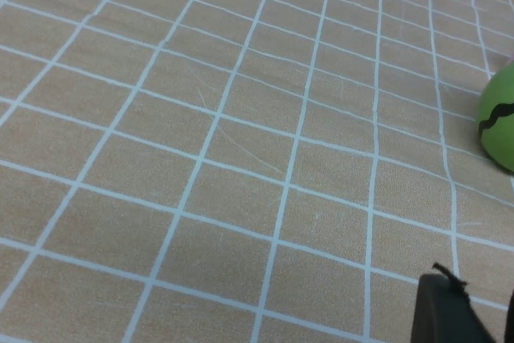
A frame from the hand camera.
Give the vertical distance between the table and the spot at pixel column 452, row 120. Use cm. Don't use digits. Zero centimetres.
